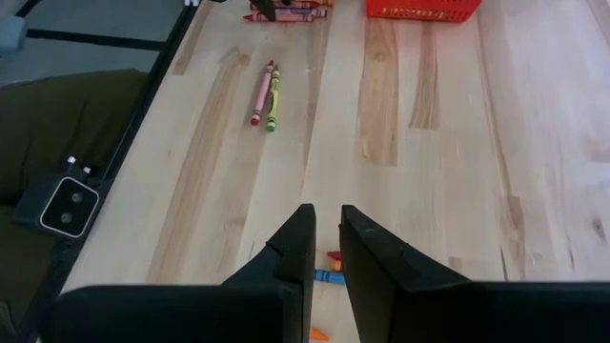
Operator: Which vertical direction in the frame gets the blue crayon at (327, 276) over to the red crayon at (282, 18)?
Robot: up
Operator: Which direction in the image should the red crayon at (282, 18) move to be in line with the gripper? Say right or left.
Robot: right
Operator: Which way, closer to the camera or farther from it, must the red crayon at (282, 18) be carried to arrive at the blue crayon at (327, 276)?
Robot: closer
